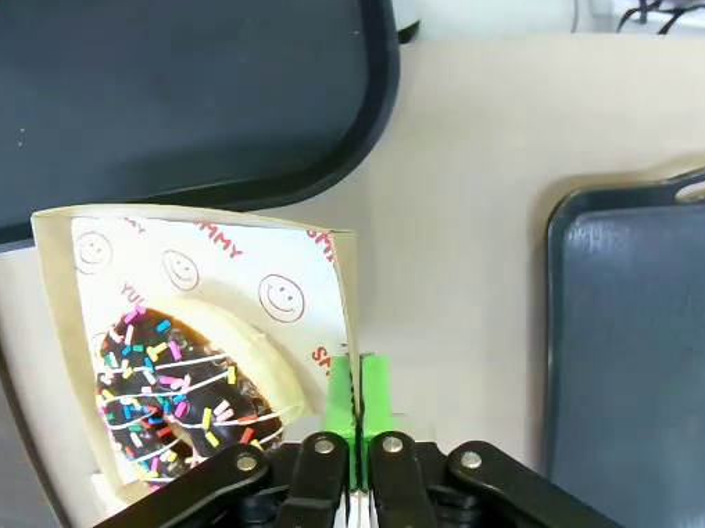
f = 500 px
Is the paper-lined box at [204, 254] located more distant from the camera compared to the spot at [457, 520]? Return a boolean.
True
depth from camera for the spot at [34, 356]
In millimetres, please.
Roughly 410 millimetres
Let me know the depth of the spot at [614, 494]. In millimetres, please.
Roughly 361 millimetres
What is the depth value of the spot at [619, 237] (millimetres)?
Roughly 313 millimetres
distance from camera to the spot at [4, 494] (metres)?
Roughly 0.474 metres
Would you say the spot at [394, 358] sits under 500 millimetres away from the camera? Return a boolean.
True
